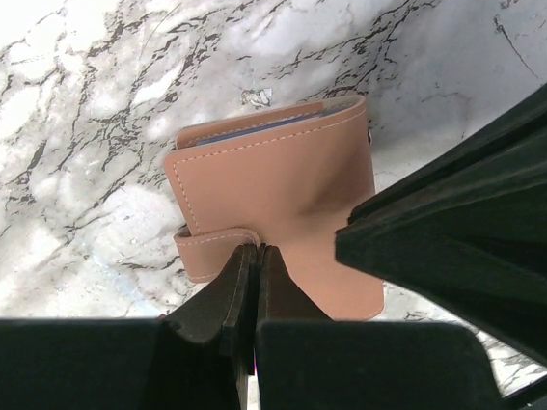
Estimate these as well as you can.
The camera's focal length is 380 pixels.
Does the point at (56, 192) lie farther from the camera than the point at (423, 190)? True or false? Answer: true
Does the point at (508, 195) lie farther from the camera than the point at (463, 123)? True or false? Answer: false
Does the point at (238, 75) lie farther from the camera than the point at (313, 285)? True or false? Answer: false
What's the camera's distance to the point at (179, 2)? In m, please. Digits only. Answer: 0.125
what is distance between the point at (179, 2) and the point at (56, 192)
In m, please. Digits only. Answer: 0.085
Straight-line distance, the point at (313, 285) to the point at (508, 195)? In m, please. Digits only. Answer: 0.099
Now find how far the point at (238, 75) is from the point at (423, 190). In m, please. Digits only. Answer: 0.078
